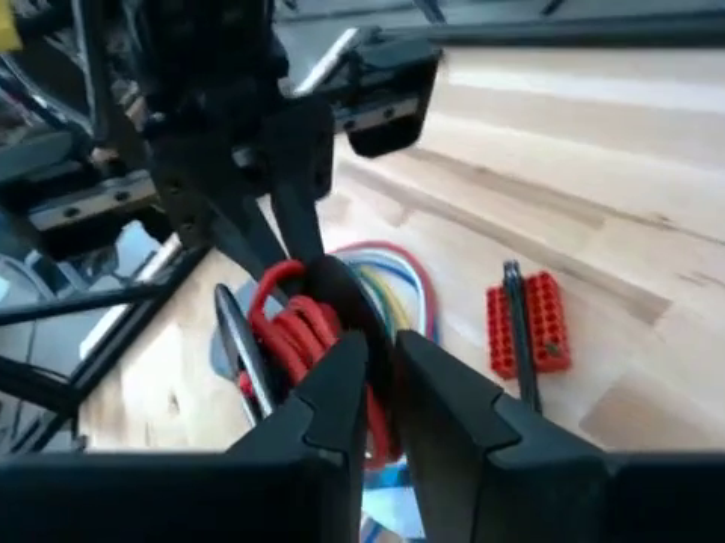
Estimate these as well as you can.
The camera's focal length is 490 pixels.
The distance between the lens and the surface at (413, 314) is 0.40 metres.
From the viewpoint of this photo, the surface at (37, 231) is 0.18 metres away.
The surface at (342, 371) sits 0.08 metres from the camera.
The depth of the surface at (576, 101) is 0.42 metres.
